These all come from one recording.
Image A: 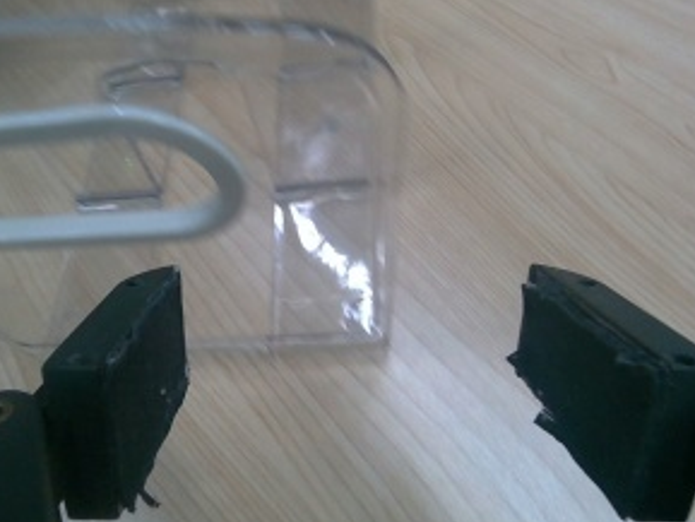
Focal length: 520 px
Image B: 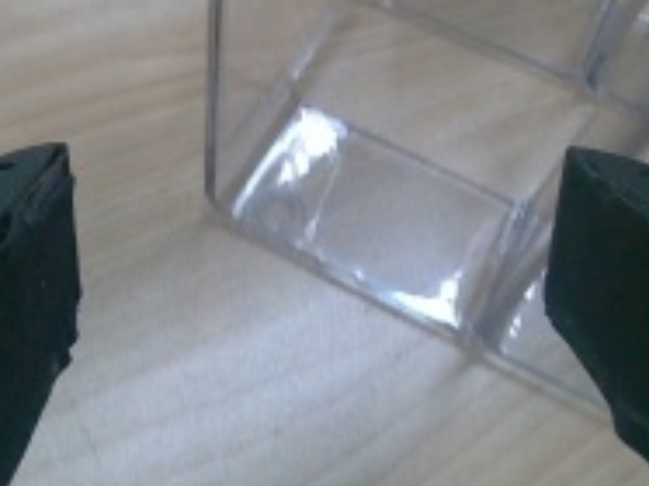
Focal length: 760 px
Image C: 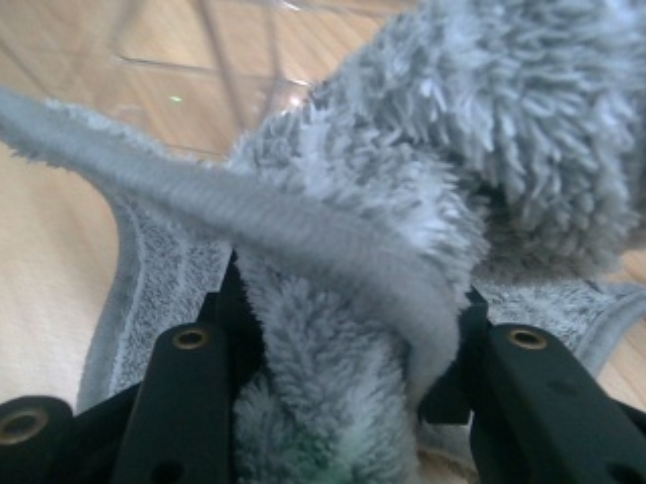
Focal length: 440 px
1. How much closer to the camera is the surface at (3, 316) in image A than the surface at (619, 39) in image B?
0.043 meters
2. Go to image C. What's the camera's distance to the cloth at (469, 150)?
about 0.068 meters
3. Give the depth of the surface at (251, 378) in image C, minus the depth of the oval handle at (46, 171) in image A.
-0.180 meters
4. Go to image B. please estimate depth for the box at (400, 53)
about 0.244 meters
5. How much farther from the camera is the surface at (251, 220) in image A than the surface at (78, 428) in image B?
0.060 meters
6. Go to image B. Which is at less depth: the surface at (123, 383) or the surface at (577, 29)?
the surface at (123, 383)
